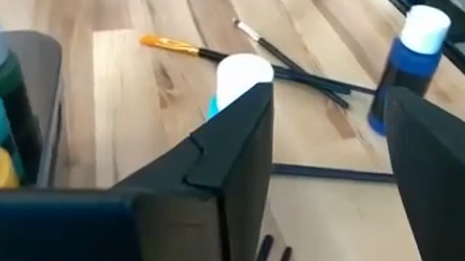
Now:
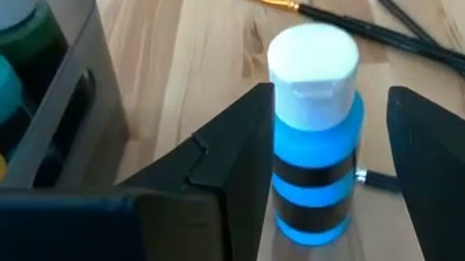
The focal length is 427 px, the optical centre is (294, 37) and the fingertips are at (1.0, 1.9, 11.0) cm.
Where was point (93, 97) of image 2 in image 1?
[61, 128]
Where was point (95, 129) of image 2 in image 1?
[60, 155]
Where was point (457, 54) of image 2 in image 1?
[319, 78]
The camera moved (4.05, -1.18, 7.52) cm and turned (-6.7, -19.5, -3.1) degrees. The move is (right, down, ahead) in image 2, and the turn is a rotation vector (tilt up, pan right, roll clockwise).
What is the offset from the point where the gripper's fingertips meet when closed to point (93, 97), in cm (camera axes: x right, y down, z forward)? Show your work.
Match in image 1: (61, 128)
Lens distortion: small
Without the rotation = (61, 128) rotated by (6.7, 19.5, 3.1) degrees = (225, 62)
Shift in x = 225 - 93 = 132 px
Pixels from centre = 225 - 294 = -69 px
Depth = (focal length × move right - pixels from centre × move ahead) / shift = (427 × 4.05 - (-69) × 7.52) / 132 = (1729.35 - (-518.88)) / 132 = 2248.23 / 132 = 17.0 cm
Right of the camera = (x - centre x) × depth / focal length = (93 - 294) × 17.0 / 427 = -8.0 cm
Down from the camera = (y - centre y) × depth / focal length = (97 - 37) × 17.0 / 427 = 2.4 cm
From the fingertips = (right, down, depth) - fingertips = (-8.0, 2.4, 17.0) - (1.0, 1.9, 11.0) = (-9.0, 0.5, 6.0) cm
Between the fingers? no
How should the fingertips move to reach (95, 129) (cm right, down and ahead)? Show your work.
Match in image 1: (60, 155)
Lens distortion: small
Without the rotation = (60, 155) rotated by (6.7, 19.5, 3.1) degrees = (224, 85)
Shift in x = 224 - 95 = 129 px
Pixels from centre = 224 - 294 = -70 px
Depth = (focal length × move right - pixels from centre × move ahead) / shift = (427 × 4.05 - (-70) × 7.52) / 129 = (1729.35 - (-526.4)) / 129 = 2255.75 / 129 = 17.5 cm
Right of the camera = (x - centre x) × depth / focal length = (95 - 294) × 17.5 / 427 = -8.2 cm
Down from the camera = (y - centre y) × depth / focal length = (129 - 37) × 17.5 / 427 = 3.8 cm
From the fingertips = (right, down, depth) - fingertips = (-8.2, 3.8, 17.5) - (1.0, 1.9, 11.0) = (-9.2, 1.9, 6.5) cm
Between the fingers? no
